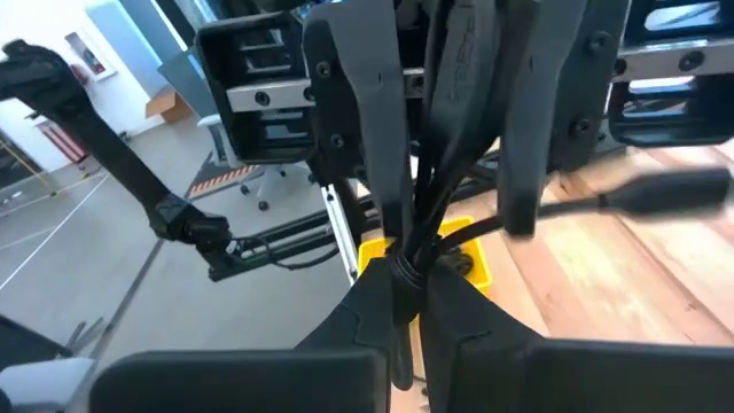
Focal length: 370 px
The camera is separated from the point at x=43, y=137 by 4719 mm.
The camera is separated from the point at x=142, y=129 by 4919 mm.
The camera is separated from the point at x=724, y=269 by 369 mm.
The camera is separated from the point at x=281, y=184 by 2735 mm.
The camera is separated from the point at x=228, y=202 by 2852 mm.
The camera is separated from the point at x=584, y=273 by 419 mm.
